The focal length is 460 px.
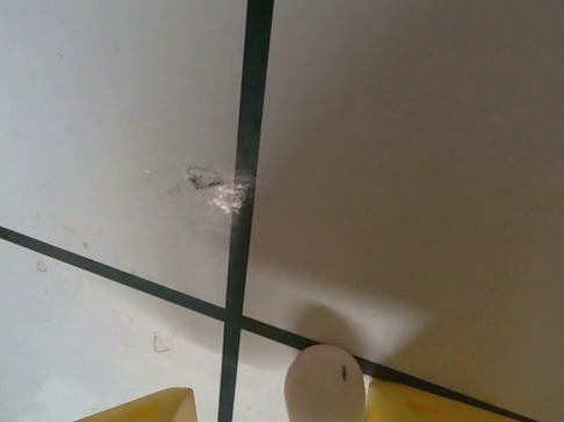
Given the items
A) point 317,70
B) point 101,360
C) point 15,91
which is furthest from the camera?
point 101,360

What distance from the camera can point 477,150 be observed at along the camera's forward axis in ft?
0.207

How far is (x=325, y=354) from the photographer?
0.084 m

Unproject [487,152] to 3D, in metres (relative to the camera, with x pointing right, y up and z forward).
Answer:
(0.027, 0.008, 0.063)

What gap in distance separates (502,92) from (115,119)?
62 mm

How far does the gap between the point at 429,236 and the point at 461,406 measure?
0.101 ft

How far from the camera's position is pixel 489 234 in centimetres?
6.7

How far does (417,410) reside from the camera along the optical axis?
0.246ft

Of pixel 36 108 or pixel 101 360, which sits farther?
pixel 101 360

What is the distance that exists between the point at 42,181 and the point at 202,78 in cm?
4.7

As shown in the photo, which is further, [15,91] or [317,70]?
[15,91]

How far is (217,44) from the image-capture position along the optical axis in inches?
2.72

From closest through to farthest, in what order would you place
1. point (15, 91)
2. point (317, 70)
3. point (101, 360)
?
point (317, 70), point (15, 91), point (101, 360)

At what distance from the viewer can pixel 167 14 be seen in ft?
0.229

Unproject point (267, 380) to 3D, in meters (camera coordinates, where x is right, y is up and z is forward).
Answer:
(-0.003, -0.037, 0.099)

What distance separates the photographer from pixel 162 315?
0.333 feet

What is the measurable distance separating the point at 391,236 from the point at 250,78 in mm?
32

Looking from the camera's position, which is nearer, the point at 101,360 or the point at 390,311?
the point at 390,311

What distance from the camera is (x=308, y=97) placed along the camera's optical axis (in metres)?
0.068

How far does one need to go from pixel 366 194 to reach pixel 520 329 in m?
0.032

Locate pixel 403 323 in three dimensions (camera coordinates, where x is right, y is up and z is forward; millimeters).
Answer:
(21, -20, 79)

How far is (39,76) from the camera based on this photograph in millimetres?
84
